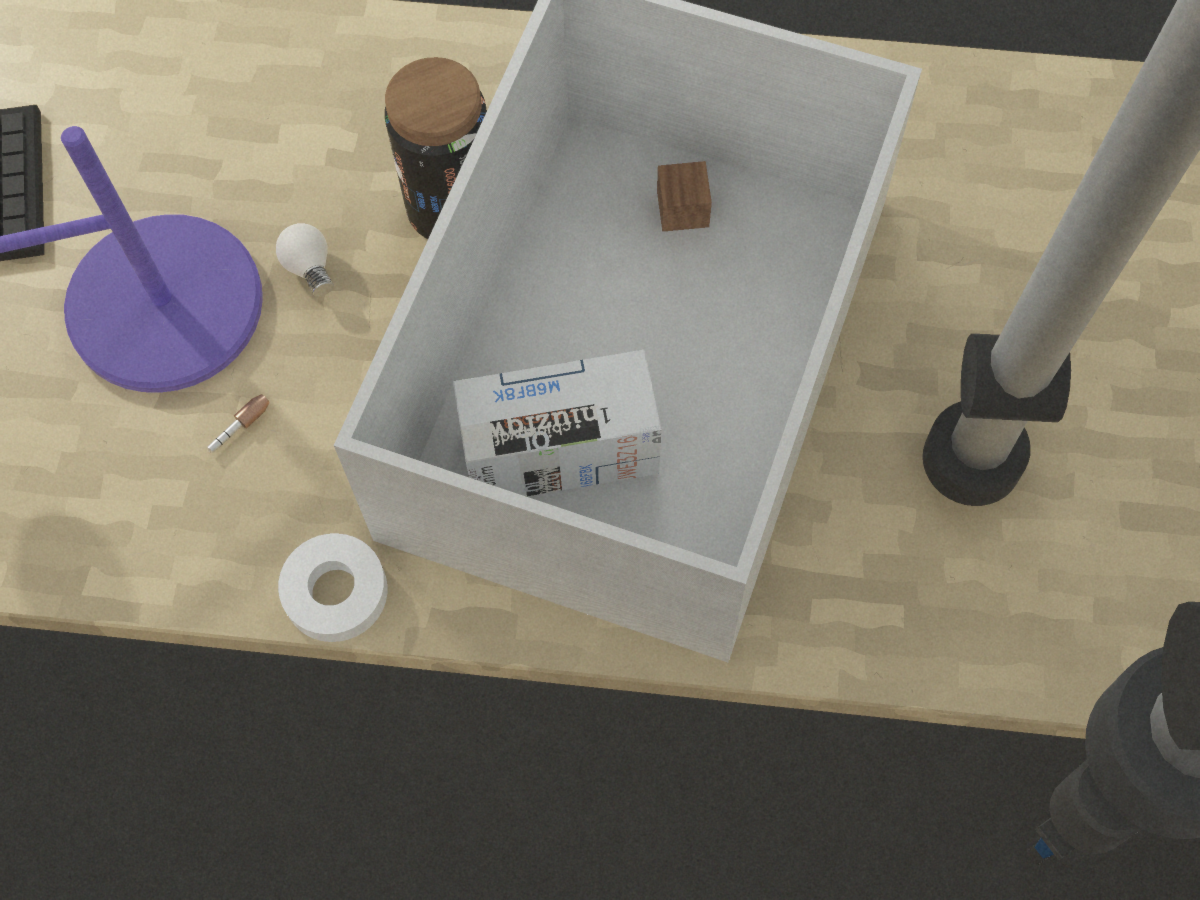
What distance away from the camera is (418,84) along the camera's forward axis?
1111 millimetres

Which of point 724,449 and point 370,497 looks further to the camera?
point 724,449

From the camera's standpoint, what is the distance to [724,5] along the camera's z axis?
7.858ft

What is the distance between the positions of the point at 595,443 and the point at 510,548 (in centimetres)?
9.4

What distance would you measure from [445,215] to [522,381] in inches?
4.92

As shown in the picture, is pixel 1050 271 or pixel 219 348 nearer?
pixel 1050 271

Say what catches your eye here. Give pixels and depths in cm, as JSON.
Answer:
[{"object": "bulb", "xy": [305, 256], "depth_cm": 119.1}]

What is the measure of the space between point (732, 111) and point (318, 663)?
42.17 inches

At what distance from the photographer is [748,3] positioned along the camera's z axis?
2.396 metres

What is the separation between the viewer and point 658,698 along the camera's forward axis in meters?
1.994

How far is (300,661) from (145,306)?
0.900 meters

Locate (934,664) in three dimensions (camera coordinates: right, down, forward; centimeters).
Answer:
(22.5, 14.4, 109.9)

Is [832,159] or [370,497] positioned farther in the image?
[832,159]

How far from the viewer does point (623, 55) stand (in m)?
1.171

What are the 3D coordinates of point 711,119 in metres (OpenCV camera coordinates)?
(0.082, -0.244, 1.204)

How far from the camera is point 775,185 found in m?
1.243

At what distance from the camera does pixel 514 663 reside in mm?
1103

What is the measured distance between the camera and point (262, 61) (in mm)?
1297
